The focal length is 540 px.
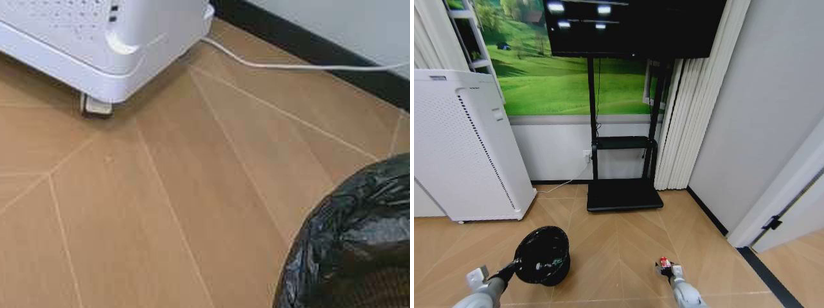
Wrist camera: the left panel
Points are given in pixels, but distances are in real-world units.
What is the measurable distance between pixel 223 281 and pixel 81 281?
0.530ft

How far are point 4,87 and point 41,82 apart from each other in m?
0.054

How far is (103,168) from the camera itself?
71.2 centimetres

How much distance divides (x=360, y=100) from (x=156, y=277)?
2.131ft

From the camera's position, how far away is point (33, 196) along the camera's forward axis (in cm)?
64.0

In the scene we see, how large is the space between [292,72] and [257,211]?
435 millimetres

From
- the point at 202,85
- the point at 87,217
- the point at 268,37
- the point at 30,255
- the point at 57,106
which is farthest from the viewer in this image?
the point at 268,37

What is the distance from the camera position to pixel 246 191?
0.755 meters

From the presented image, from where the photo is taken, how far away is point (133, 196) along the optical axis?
68.6cm

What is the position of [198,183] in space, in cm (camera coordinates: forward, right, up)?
(74.0, -0.9, -4.1)

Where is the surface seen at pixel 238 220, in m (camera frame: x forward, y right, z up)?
(0.703, 0.045, -0.088)

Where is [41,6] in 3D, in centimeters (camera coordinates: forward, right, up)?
(69.3, -19.8, 17.8)

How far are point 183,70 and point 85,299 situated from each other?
0.519 meters

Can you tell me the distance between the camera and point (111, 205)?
0.664 metres

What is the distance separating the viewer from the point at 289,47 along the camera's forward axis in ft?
3.690

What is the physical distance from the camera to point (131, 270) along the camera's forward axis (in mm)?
592

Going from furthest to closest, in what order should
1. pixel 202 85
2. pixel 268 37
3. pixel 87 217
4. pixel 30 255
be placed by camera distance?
pixel 268 37 > pixel 202 85 > pixel 87 217 > pixel 30 255

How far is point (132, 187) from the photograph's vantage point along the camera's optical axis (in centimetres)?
69.9

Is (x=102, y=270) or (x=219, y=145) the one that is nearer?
(x=102, y=270)

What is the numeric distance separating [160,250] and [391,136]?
56.3 centimetres

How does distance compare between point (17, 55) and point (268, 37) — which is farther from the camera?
point (268, 37)

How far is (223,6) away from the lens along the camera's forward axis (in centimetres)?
115.0

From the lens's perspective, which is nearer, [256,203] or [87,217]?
[87,217]
